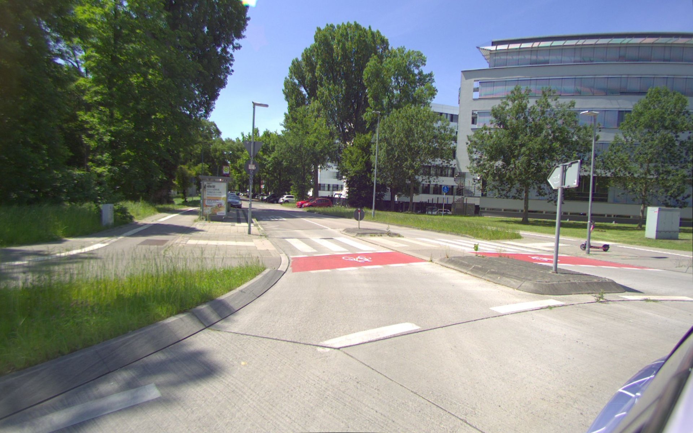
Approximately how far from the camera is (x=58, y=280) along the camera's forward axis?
5013 millimetres

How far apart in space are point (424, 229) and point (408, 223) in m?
2.84

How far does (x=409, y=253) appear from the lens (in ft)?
35.1

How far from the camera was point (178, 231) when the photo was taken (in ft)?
45.1

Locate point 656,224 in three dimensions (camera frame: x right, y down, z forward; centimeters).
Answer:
(1661, 61, 1890)

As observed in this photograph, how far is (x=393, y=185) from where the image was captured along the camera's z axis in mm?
52681

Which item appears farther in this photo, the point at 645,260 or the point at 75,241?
the point at 645,260

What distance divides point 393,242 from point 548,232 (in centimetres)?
1234

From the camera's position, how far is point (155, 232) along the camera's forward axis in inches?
509

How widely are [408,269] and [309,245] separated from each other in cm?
465

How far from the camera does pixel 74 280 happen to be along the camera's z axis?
5221mm

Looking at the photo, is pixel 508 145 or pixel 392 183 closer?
pixel 508 145

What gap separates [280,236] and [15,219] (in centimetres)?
816

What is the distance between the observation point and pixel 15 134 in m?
12.7

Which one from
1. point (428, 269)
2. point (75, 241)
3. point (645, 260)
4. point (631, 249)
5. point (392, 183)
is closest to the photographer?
point (428, 269)

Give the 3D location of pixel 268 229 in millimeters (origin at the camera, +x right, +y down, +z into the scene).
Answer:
(-3568, 804, 17408)

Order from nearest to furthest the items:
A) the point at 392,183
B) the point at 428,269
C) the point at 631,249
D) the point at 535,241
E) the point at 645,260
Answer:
the point at 428,269
the point at 645,260
the point at 631,249
the point at 535,241
the point at 392,183

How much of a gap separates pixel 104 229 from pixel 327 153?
3981 centimetres

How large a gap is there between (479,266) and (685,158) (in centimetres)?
3277

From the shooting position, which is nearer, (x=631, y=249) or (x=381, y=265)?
(x=381, y=265)

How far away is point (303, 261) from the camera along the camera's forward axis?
29.7 ft

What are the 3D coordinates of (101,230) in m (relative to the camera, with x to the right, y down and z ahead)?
(-8.45, 0.59, 12.59)

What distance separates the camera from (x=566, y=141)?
100ft
